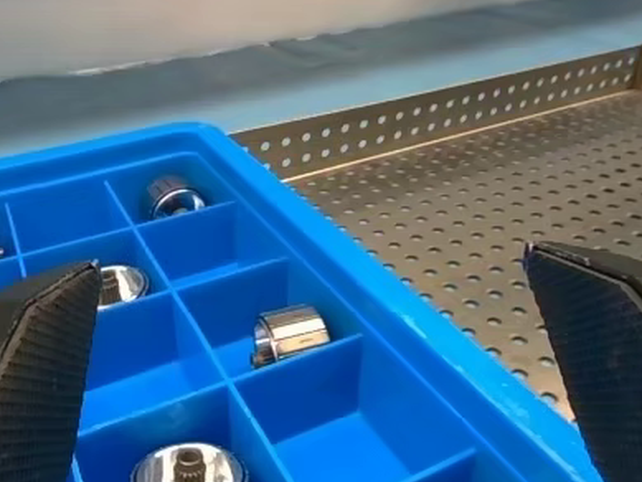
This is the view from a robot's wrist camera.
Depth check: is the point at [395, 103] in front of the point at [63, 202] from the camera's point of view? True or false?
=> False.
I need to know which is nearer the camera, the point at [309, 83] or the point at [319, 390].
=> The point at [319, 390].
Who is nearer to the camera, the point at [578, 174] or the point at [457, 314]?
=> The point at [457, 314].
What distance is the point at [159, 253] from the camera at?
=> 11.6 in.
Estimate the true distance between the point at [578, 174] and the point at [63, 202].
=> 12.6 in.
